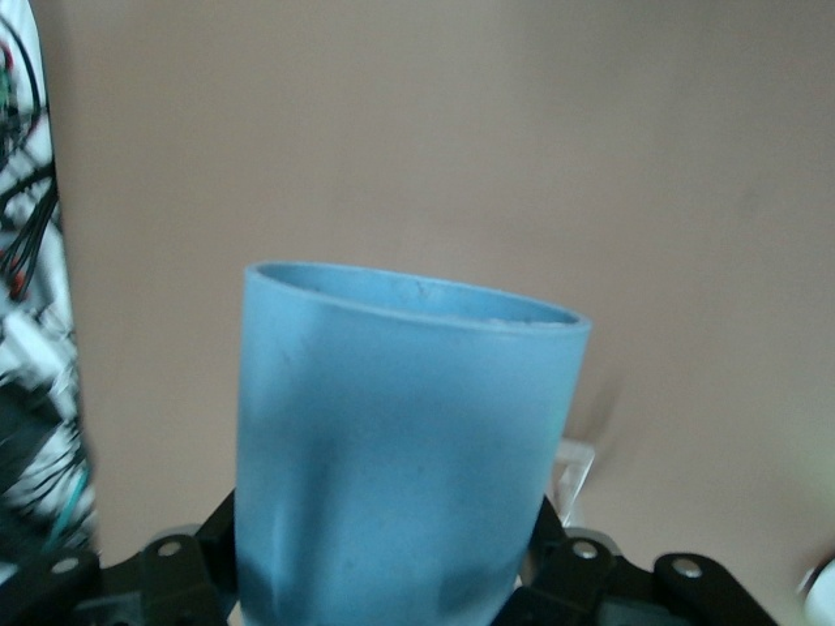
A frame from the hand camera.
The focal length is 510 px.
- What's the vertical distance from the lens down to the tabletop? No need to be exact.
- 49 cm
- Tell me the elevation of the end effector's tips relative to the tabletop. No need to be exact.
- 36 cm
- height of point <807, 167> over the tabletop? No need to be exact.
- 0 cm
